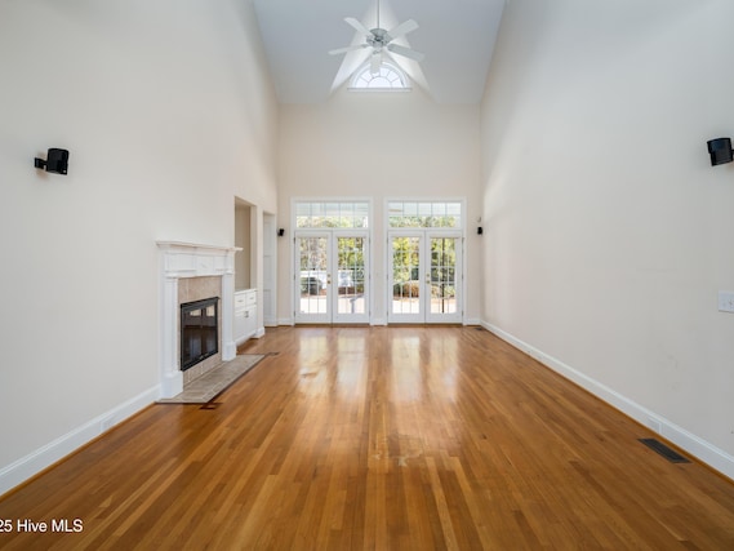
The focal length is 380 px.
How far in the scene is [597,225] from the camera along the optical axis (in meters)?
3.45

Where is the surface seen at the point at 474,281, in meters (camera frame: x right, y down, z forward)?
(2.18, 0.13, 7.74)

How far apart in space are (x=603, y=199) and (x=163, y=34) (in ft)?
14.1

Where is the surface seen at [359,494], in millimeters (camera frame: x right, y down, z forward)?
(-38, 1153, 2026)

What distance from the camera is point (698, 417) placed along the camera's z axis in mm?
2357

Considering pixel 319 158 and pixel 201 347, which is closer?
pixel 201 347

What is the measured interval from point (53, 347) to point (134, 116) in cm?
193

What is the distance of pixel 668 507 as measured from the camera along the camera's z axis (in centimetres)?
187

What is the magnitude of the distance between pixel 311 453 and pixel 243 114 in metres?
5.05

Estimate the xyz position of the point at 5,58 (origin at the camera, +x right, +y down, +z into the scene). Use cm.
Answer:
(-193, -116, 212)

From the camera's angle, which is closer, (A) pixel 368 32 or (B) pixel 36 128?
(B) pixel 36 128

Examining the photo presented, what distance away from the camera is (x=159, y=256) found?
3.54 metres

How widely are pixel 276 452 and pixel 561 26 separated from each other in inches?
196

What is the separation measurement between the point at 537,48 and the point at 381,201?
3754mm

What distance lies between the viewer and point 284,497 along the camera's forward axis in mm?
2016

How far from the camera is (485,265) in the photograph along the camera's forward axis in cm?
741

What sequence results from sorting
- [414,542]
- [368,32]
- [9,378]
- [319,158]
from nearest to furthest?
[414,542], [9,378], [368,32], [319,158]

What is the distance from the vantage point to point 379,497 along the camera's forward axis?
2.00 metres

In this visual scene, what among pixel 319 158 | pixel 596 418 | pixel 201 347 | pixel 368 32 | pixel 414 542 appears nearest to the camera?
pixel 414 542

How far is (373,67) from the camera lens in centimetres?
575

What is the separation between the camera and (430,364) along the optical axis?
185 inches

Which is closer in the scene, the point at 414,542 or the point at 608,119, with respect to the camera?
the point at 414,542

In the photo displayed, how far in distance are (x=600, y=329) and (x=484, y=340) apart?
2.88m
